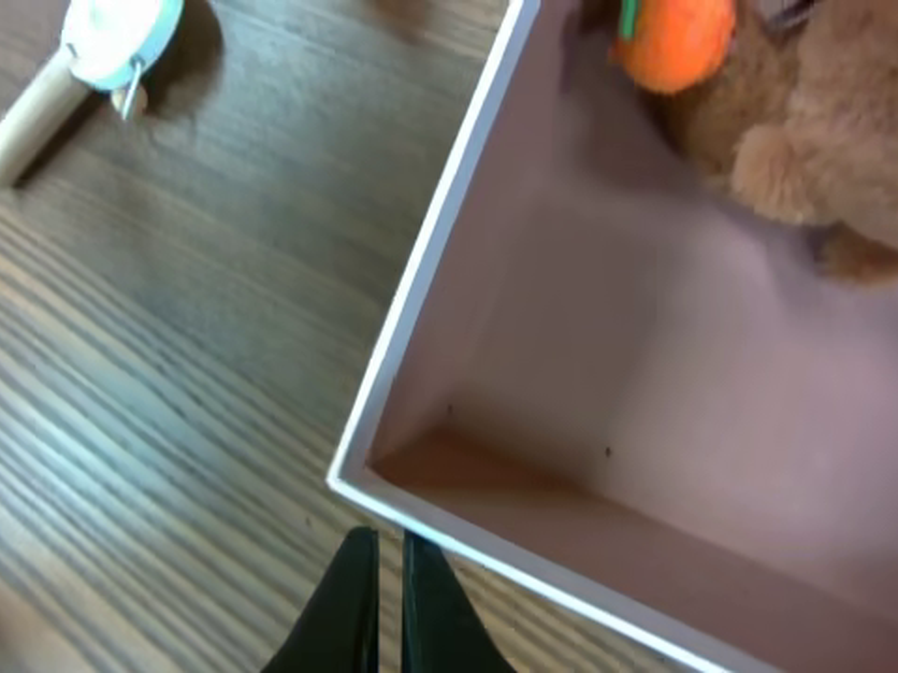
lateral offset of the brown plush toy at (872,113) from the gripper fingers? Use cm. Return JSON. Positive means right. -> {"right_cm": 8.6}
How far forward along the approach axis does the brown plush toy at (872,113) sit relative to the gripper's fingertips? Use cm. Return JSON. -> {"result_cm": 4.3}
